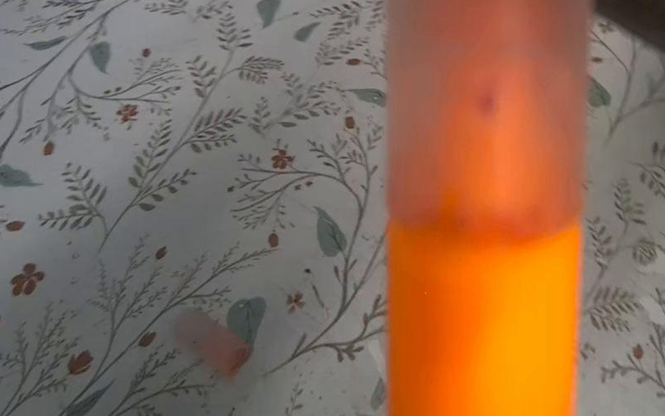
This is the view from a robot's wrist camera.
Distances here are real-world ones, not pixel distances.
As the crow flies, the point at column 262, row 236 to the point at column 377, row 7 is 0.186 metres.
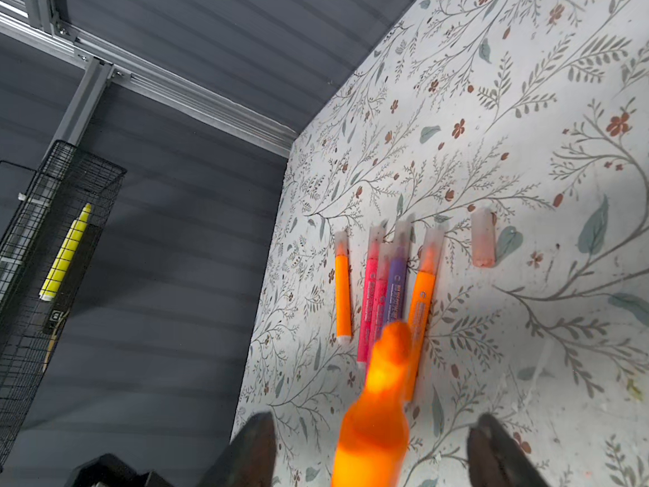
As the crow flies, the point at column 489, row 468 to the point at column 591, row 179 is 0.189 metres.
